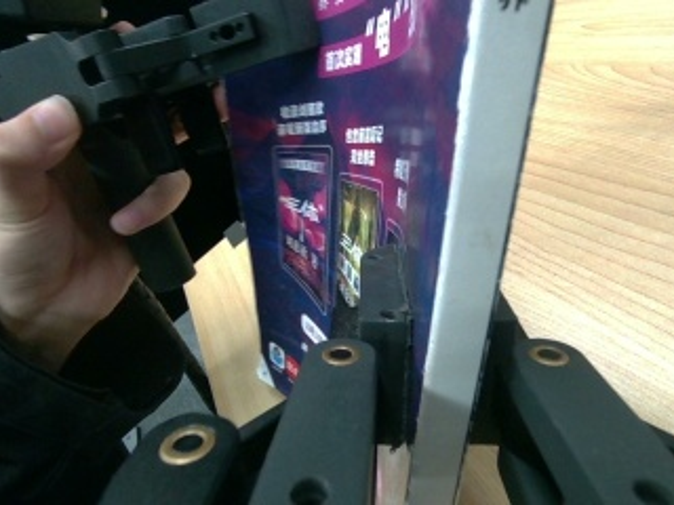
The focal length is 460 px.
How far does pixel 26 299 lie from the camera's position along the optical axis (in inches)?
8.66

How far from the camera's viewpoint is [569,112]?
11.94 inches

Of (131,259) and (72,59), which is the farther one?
(131,259)

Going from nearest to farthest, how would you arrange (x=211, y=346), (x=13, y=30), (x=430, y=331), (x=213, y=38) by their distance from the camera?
(x=430, y=331)
(x=213, y=38)
(x=13, y=30)
(x=211, y=346)

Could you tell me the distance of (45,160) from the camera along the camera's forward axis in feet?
0.587

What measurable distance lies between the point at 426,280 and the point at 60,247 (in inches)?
8.01

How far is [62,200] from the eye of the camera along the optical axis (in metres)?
0.214

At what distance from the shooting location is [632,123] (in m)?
0.261

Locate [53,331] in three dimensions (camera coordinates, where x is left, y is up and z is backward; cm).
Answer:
(13.7, -3.8, -23.3)

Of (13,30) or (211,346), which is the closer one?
(13,30)

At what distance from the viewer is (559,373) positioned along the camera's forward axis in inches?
2.55

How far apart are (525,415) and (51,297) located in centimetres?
22.9

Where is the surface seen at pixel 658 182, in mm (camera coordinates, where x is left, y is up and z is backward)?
(-166, 37, -222)

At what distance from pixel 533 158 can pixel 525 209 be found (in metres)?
0.049

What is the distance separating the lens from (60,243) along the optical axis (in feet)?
0.710

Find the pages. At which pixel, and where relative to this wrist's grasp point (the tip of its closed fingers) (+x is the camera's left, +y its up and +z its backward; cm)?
(458, 274), offset (0.2, 0.3, 5.1)

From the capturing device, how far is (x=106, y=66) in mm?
159

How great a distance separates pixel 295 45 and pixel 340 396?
13.1 cm
